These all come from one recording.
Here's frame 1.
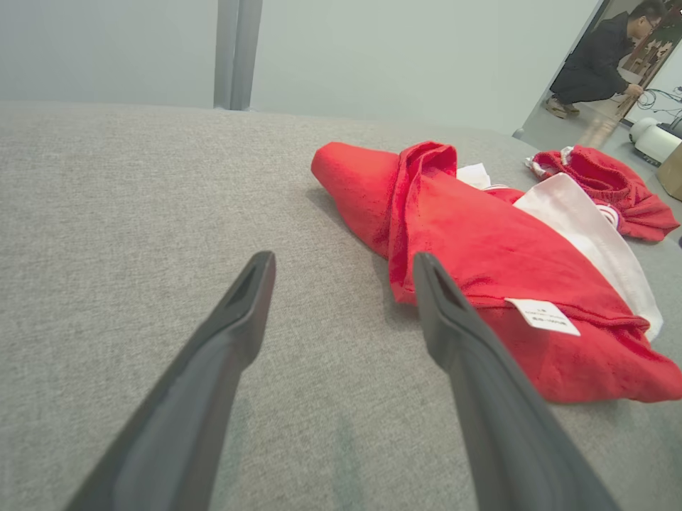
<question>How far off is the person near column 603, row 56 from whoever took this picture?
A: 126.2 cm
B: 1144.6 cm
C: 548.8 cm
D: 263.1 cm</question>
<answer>D</answer>
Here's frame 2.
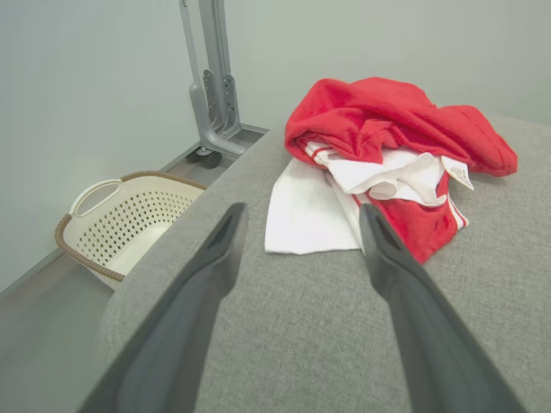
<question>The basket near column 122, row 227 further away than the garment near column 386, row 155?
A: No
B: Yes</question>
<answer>B</answer>
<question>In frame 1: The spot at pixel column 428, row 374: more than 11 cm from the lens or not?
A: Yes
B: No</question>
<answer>A</answer>
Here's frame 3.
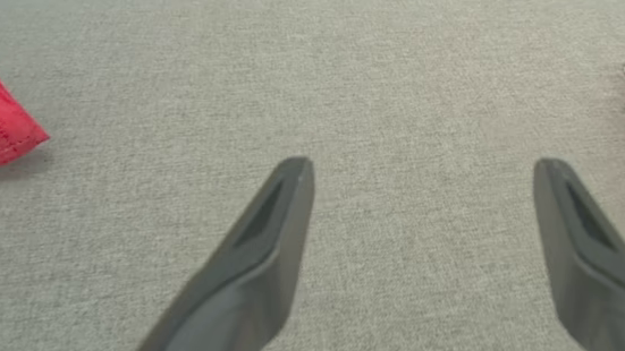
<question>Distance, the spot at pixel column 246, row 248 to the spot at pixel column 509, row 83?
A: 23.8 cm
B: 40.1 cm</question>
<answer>A</answer>
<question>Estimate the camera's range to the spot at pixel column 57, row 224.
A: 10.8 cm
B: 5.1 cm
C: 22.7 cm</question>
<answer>C</answer>
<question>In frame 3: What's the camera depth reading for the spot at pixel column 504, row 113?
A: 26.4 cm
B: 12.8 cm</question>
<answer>A</answer>
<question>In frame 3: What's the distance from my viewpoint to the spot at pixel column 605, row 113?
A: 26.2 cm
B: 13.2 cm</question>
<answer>A</answer>
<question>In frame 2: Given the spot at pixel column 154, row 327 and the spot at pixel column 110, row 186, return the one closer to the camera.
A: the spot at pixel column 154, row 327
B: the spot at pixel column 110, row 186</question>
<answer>A</answer>
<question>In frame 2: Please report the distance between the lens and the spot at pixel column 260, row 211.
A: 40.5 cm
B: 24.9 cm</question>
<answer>B</answer>
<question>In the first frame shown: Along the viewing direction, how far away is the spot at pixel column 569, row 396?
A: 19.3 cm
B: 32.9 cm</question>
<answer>A</answer>
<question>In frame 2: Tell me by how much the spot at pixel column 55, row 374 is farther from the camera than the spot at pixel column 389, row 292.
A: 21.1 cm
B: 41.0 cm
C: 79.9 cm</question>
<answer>B</answer>
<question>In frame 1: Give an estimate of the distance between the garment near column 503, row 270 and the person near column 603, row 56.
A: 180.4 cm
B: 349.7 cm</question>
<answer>B</answer>
